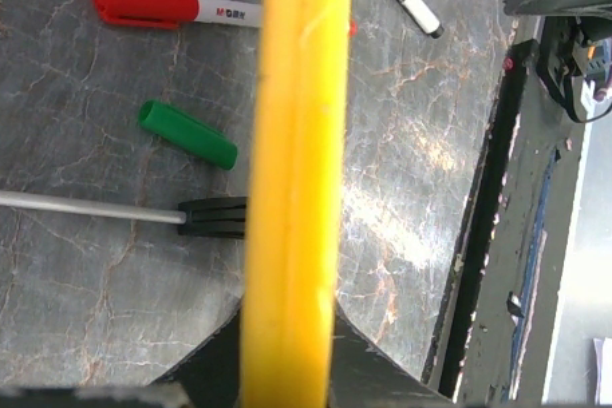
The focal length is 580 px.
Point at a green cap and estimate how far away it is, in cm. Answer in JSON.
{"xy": [168, 121], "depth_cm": 22.0}
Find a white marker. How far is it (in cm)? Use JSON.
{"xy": [431, 30], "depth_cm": 36.0}
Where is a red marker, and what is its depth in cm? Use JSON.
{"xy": [131, 4], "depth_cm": 21.1}
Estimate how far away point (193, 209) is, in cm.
22.3
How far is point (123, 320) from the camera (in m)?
0.211
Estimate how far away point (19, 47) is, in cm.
19.1
